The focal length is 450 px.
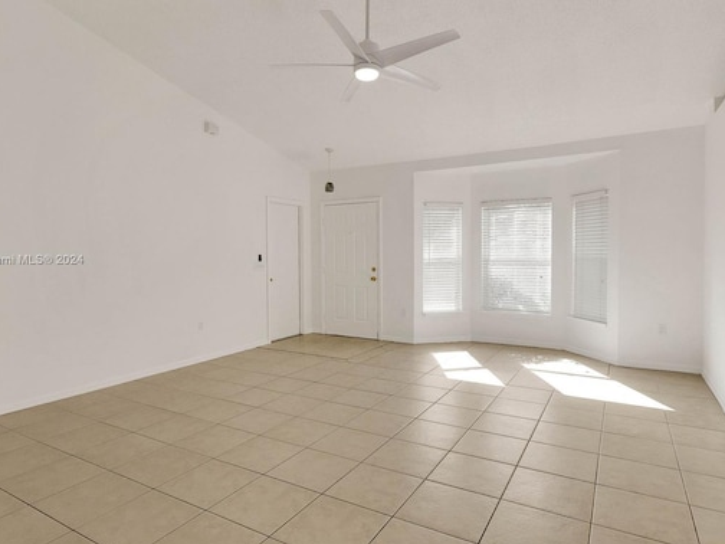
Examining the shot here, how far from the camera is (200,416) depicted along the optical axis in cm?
373

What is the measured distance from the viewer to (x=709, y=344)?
4.49 metres

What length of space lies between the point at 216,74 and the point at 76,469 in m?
3.75

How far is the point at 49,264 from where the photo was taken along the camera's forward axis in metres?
4.07

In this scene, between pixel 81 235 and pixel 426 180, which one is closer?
pixel 81 235

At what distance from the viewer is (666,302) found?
16.1ft

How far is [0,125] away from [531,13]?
4266 millimetres

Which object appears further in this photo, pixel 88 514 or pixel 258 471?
pixel 258 471

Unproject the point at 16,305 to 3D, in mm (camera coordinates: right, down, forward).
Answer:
(-2944, 286, 3858)

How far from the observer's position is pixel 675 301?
4.88m

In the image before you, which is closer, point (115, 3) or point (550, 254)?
point (115, 3)

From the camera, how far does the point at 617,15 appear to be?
309 cm

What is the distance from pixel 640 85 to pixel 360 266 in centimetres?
411

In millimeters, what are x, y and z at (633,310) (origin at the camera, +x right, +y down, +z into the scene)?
(2999, 419, 5068)

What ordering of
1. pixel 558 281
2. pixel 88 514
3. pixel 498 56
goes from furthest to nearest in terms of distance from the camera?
1. pixel 558 281
2. pixel 498 56
3. pixel 88 514

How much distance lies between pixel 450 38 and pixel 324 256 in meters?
4.80

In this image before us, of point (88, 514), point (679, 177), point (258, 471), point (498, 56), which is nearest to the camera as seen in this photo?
point (88, 514)

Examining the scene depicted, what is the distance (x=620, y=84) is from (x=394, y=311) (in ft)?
12.7

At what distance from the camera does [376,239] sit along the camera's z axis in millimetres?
6706

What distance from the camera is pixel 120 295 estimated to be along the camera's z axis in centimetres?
462

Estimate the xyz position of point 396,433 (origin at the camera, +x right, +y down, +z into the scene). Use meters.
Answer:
(0.24, 1.18, 3.35)

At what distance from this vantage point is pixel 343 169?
274 inches

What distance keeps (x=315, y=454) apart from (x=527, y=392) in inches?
87.8
